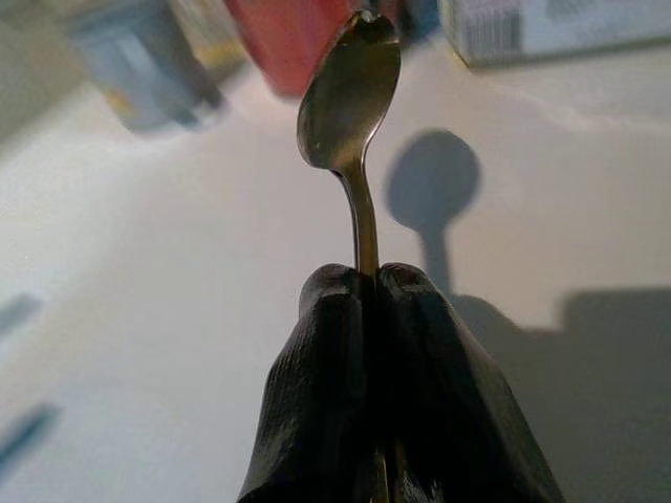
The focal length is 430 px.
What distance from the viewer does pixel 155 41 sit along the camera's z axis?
11.30 inches

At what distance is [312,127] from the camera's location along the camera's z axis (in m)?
0.120

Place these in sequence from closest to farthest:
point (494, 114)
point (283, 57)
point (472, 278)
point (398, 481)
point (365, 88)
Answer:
point (398, 481)
point (365, 88)
point (472, 278)
point (494, 114)
point (283, 57)

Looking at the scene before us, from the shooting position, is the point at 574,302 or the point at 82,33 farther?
the point at 82,33

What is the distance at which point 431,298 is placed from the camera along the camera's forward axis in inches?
3.00

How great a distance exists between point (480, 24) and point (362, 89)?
0.145m

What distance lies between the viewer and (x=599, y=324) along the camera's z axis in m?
0.126

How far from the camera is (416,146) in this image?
21.7 centimetres

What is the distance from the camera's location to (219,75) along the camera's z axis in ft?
1.214

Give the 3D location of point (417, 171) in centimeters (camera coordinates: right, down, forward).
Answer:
(4.0, -3.6, 20.2)

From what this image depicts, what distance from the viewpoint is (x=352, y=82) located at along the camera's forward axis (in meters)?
0.119

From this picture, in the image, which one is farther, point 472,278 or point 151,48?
point 151,48

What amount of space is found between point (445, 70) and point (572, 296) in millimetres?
182

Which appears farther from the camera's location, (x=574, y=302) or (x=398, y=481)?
(x=574, y=302)

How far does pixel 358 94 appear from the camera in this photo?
12.0 centimetres

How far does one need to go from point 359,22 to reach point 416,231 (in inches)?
3.38

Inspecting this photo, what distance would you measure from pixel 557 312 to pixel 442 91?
0.532 ft

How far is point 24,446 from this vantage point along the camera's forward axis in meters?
0.155

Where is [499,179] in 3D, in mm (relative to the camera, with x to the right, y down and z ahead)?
(71, -29, 184)

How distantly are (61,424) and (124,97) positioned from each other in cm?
22.7

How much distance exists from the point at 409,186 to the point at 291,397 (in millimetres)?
150

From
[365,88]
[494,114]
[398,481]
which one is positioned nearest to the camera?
[398,481]

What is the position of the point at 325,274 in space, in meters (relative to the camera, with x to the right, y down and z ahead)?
(-0.002, 0.006, 0.098)
